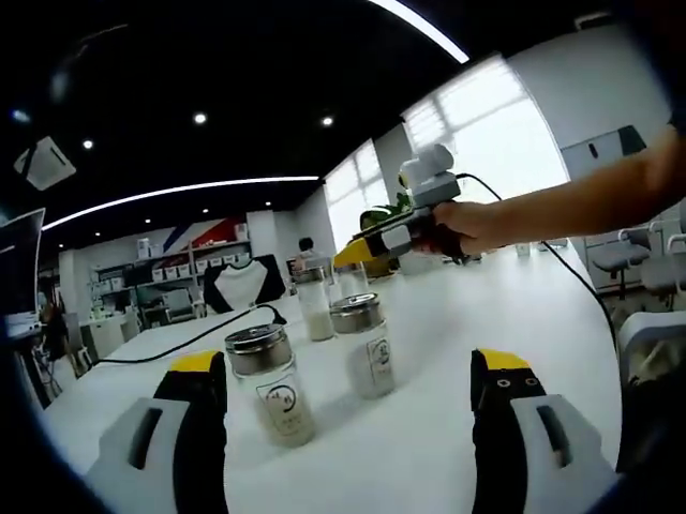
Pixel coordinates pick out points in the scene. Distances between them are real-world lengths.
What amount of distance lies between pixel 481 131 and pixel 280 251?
4.668m

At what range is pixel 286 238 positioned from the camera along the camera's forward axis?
17.457 feet

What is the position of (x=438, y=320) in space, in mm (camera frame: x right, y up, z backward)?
(136, -99, -317)

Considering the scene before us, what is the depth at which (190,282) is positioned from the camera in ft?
12.626

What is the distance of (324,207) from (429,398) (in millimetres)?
4700

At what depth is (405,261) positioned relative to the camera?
922 millimetres

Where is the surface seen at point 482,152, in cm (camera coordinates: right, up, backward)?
(141.9, 110.7, -192.9)

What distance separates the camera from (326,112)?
8.895 feet

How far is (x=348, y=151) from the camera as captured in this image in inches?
143.46

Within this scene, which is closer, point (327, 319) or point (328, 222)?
point (327, 319)

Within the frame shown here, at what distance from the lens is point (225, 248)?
175.07 inches

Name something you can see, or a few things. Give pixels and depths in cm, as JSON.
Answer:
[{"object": "white bench", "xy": [429, 321], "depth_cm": 32.7}]

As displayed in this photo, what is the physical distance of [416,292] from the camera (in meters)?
0.565

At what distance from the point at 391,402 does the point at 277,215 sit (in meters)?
5.625

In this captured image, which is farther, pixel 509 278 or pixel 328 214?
pixel 328 214

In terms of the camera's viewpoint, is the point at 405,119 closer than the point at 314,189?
Yes

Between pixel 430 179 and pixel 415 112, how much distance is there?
9.758 ft

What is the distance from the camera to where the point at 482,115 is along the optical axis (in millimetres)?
1778
